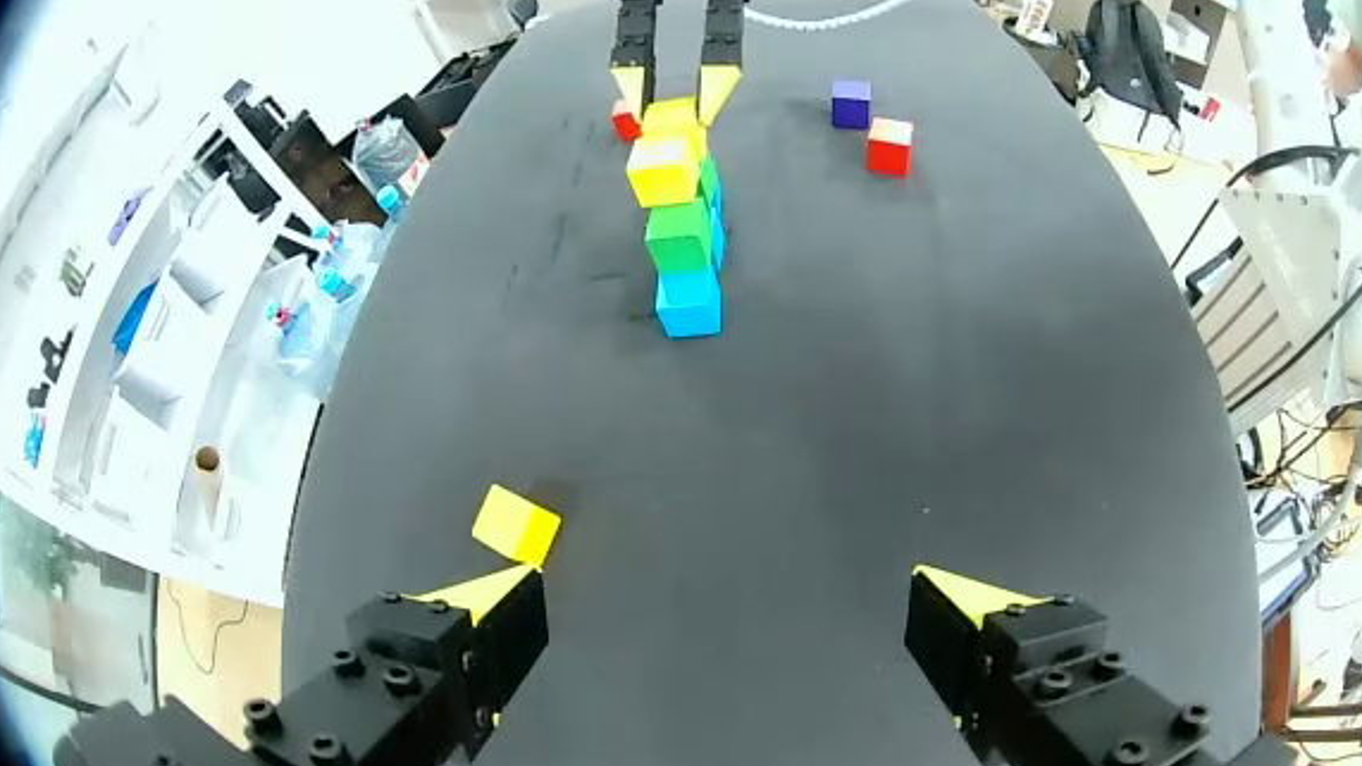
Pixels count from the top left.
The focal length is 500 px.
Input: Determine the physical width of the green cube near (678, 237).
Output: About 0.034 m.
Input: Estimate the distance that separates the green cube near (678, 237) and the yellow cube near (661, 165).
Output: About 0.039 m.
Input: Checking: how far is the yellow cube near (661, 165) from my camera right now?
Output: About 0.238 m.
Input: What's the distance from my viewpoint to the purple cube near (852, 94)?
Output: About 0.336 m.
